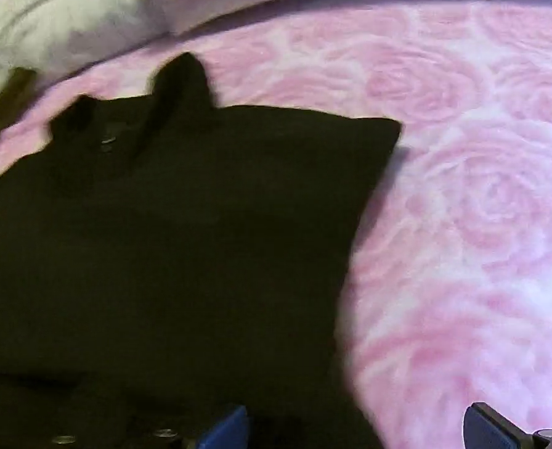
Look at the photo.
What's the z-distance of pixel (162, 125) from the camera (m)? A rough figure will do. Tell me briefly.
Seen from the camera, pixel (162, 125) lies at a depth of 0.35 m.
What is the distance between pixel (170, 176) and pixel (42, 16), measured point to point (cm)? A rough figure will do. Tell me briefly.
The vector from pixel (170, 176) to pixel (42, 16) has a length of 40 cm.
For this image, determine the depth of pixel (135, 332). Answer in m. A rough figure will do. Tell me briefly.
The distance between the lens and pixel (135, 332) is 0.23 m.
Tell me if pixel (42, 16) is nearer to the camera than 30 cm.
nope
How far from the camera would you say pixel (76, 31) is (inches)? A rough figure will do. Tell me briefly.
Measured from the camera, pixel (76, 31) is 19 in away.
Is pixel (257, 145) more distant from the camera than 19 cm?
yep
